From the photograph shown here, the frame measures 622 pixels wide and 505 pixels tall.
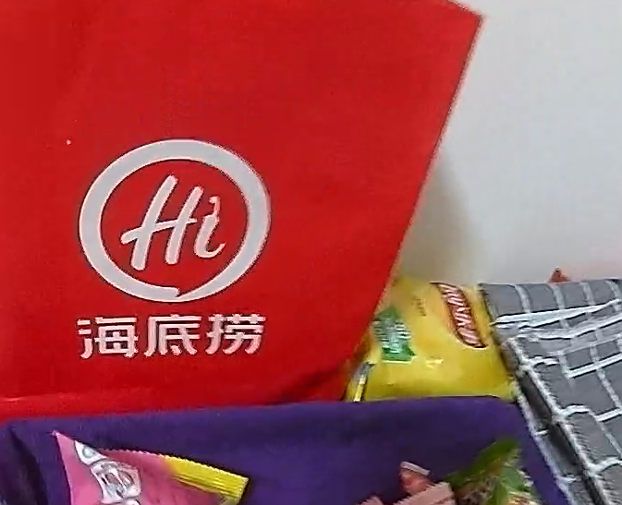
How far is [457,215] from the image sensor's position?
467 mm

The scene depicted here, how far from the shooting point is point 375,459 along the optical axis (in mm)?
337

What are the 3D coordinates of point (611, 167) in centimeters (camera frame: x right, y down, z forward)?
(28.5, -9.8, 49.4)

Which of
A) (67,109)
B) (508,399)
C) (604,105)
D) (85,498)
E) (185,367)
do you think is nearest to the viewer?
(67,109)

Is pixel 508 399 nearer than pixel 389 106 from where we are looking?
No

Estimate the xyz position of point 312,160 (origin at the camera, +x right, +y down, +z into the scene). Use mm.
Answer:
(1, -40, 245)

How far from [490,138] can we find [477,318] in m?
0.144

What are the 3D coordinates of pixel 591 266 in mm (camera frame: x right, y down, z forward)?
(302, -1, 567)

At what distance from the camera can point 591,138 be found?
0.466 m

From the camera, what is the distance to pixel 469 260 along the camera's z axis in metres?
0.500

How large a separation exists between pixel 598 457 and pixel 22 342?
1.133 ft

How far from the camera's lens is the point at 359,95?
0.231 meters

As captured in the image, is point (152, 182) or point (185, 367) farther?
point (185, 367)

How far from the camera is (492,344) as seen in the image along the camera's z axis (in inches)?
16.41

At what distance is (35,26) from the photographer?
17.7cm

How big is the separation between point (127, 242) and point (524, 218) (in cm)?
37.1

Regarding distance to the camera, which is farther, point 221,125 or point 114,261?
point 114,261

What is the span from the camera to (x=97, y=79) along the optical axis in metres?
0.198

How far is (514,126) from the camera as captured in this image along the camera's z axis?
434mm

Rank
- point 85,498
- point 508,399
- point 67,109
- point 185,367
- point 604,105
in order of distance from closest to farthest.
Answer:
point 67,109 < point 85,498 < point 185,367 < point 508,399 < point 604,105

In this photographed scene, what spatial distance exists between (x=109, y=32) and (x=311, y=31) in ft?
0.243

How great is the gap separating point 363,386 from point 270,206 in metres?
0.158

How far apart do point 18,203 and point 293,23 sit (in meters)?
0.130
